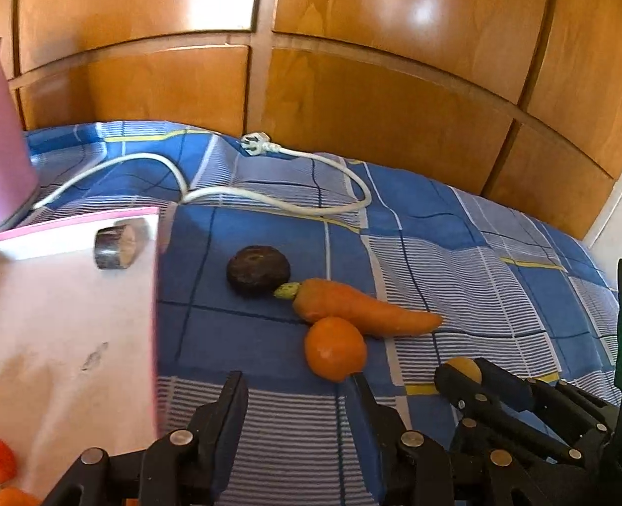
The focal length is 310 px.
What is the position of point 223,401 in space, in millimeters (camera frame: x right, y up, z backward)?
(-29, -48, -88)

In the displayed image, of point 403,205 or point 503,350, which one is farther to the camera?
point 403,205

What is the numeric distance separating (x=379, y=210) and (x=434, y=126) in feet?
0.64

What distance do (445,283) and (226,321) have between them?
0.615 feet

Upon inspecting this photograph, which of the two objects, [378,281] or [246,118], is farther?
[246,118]

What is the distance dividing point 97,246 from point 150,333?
0.09m

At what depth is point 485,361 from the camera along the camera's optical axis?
169 mm

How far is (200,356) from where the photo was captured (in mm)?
161

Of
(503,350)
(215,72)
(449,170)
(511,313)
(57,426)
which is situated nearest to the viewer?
(57,426)

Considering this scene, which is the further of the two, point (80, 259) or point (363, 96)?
point (363, 96)

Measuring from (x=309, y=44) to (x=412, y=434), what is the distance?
39.6cm

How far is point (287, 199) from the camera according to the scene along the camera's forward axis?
0.28 metres

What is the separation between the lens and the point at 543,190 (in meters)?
0.45

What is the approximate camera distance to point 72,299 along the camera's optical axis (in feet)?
0.53

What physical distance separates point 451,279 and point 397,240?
0.06 meters

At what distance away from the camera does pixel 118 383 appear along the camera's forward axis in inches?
5.15

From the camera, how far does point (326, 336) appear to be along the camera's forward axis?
16.2 cm

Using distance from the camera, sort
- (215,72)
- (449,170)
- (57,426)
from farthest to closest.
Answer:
1. (449,170)
2. (215,72)
3. (57,426)

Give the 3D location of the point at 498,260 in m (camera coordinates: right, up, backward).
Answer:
(0.202, -0.001, -0.285)

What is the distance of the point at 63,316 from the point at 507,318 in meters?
0.36

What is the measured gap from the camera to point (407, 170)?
1.418 feet

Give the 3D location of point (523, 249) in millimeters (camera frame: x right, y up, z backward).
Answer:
(290, 16, -343)

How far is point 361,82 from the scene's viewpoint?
0.35 m
